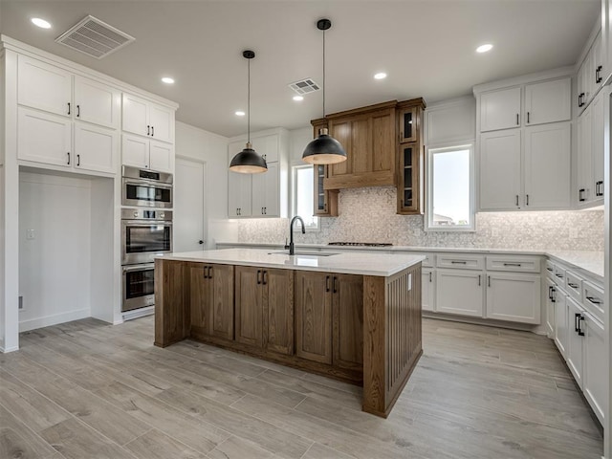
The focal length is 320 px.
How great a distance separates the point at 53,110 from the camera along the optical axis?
339 centimetres

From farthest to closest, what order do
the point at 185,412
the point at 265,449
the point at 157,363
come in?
the point at 157,363
the point at 185,412
the point at 265,449

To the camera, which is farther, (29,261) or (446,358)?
(29,261)

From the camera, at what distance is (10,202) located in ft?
10.1

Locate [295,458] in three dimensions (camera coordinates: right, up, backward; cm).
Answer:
(-5, -119, -166)

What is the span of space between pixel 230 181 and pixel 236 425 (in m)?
5.04

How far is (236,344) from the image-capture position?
3.04 metres

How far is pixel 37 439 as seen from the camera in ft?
5.98

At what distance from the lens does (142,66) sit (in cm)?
359

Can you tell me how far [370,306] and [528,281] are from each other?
2605mm

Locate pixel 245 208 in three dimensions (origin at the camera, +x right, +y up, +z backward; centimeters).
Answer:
(-118, 40, -616)

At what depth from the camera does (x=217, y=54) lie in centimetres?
333

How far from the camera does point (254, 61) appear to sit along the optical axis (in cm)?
348

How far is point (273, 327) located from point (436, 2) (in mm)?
3019

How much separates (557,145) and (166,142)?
5.01 meters

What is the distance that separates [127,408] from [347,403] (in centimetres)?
148

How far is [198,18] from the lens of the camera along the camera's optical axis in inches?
109

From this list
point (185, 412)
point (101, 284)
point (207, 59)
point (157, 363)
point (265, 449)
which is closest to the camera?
point (265, 449)

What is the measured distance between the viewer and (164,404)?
2168 mm

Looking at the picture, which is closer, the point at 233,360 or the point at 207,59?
the point at 233,360

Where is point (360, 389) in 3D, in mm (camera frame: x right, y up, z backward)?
(403, -1193, -2365)

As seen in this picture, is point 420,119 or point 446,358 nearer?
point 446,358

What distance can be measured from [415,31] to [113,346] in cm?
426
